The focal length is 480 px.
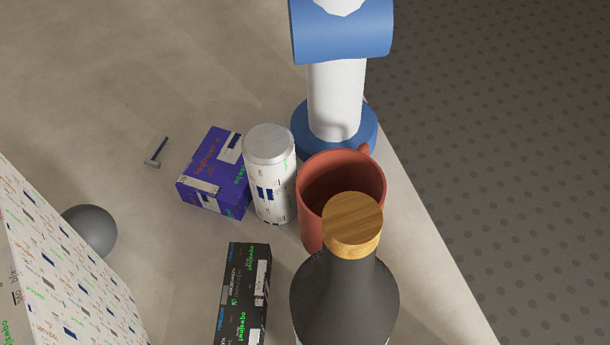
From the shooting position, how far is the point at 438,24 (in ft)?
5.666

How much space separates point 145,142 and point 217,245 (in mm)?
189

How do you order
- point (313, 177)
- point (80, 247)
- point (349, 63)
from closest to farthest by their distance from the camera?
1. point (80, 247)
2. point (349, 63)
3. point (313, 177)

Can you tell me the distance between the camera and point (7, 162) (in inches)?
12.94

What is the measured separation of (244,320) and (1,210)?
0.850 ft

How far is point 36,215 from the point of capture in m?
0.333

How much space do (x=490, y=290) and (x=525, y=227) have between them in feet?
0.696

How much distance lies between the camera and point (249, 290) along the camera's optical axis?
1.604 feet

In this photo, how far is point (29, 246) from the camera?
28.8 cm

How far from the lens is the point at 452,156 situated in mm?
1410

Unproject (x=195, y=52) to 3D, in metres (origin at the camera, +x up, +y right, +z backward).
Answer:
(0.184, -0.168, -0.741)

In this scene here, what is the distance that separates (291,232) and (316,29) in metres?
0.239

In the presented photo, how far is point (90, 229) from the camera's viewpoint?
51.0 centimetres

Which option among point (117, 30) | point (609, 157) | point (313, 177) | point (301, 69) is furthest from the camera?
point (609, 157)

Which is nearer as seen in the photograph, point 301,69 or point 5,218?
point 5,218

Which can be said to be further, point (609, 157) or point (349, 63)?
point (609, 157)

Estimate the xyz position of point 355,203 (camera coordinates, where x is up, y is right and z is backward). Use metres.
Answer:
(-0.015, 0.025, -0.241)

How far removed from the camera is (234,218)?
0.578 m

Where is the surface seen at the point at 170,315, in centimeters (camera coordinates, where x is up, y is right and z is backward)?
(-15.4, -14.4, -51.7)

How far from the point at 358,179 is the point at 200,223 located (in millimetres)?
196

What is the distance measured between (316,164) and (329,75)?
0.094 m

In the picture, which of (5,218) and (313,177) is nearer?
(5,218)

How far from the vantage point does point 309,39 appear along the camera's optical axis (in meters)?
0.445
